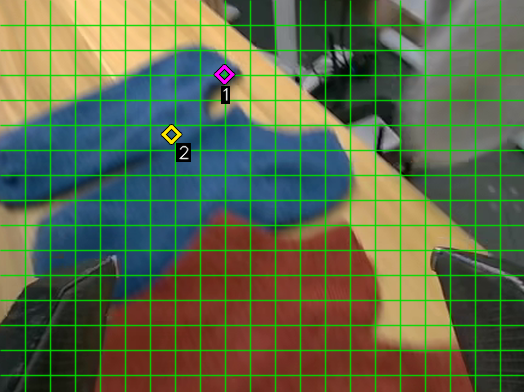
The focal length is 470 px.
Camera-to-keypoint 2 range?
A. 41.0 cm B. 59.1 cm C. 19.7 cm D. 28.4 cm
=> D
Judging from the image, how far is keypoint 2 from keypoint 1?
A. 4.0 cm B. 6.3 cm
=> B
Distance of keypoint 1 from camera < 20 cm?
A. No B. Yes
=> A
